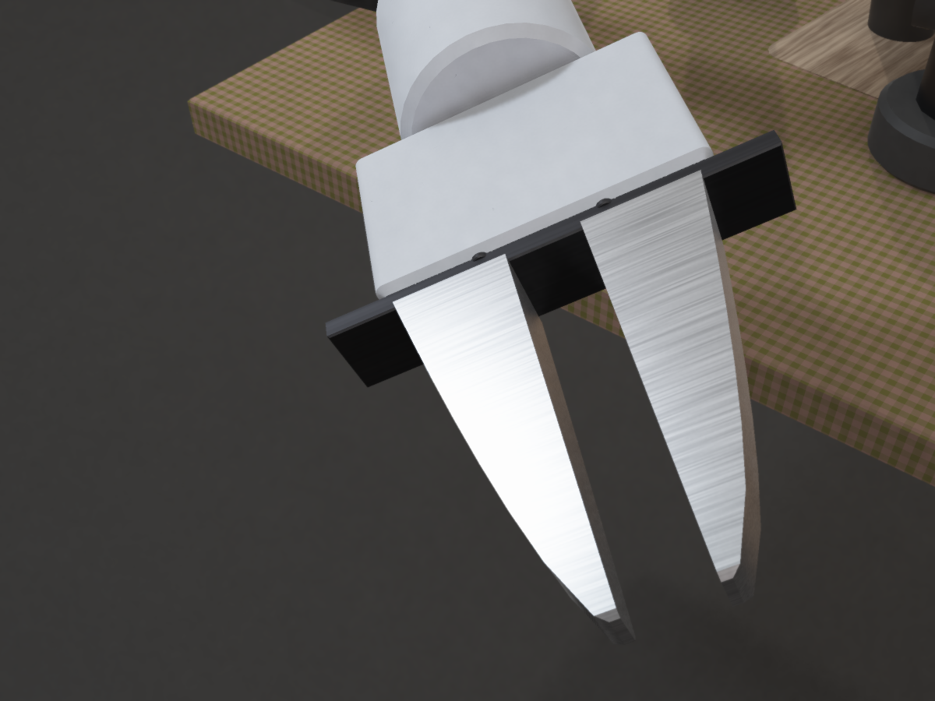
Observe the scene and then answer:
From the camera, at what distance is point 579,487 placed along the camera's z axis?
0.214 metres

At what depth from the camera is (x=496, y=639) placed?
1189 millimetres

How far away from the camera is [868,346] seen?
1.694ft

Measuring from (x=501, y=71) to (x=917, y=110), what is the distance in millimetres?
412

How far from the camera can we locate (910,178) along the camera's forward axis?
1.995 feet

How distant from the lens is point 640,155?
0.259m

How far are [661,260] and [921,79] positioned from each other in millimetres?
488

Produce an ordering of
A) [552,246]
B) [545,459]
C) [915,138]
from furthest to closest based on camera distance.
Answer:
[915,138]
[552,246]
[545,459]

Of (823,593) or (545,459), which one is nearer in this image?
(545,459)

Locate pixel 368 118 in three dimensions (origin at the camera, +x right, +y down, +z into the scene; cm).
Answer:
(-6.6, -15.5, 68.7)

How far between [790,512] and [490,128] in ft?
3.708

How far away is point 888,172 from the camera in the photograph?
0.624 m

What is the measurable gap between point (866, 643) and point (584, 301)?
80.5 centimetres

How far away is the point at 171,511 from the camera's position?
1335mm

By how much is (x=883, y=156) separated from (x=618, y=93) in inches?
15.94

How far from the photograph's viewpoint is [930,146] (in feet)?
1.931

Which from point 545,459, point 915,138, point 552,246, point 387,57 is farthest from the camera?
point 915,138

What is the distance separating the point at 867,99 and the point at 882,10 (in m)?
0.096

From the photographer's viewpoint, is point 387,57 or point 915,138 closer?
point 387,57

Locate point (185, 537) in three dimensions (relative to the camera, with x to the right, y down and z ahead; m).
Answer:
(-0.358, 0.238, 1.304)

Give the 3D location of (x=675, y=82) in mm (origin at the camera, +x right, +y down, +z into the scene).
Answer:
(144, -186, 711)

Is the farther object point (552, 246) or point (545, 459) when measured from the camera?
point (552, 246)

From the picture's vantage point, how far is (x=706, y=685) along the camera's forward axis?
1.141 meters
